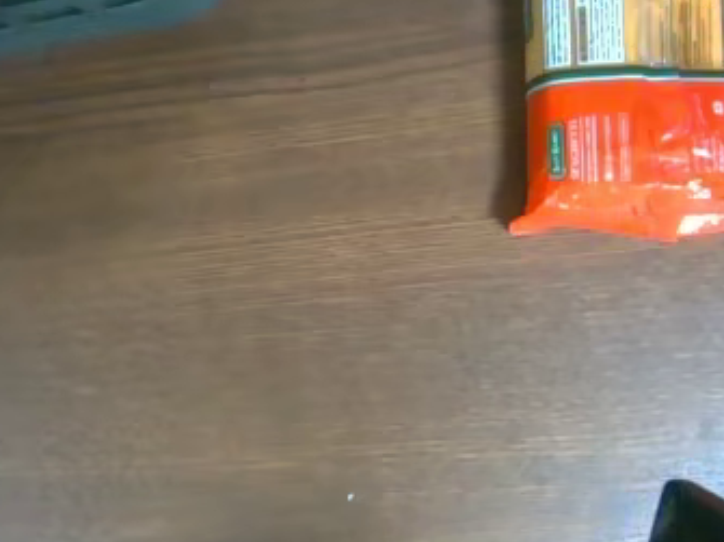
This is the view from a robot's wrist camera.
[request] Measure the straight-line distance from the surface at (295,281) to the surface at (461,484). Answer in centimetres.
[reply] approximately 12.1 cm
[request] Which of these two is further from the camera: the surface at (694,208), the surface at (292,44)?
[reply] the surface at (292,44)
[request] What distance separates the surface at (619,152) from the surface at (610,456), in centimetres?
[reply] approximately 13.4 cm
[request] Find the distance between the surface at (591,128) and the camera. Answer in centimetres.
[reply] approximately 29.7 cm
